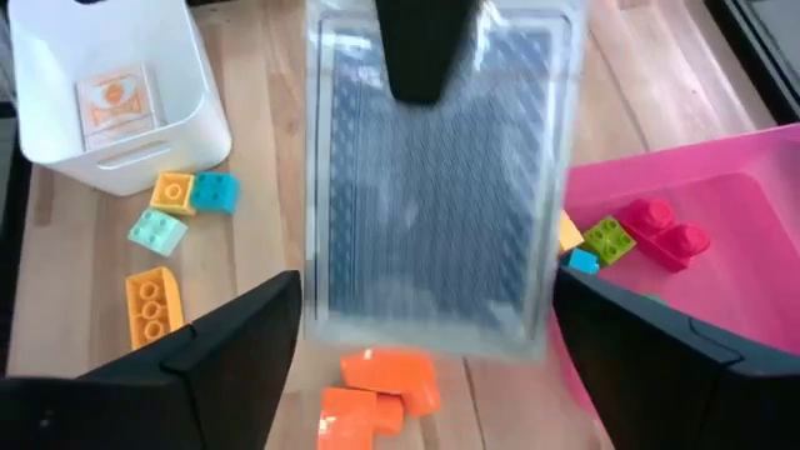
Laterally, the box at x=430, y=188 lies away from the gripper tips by 3 mm to the left.
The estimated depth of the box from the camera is 99 mm.
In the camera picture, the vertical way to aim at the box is up.
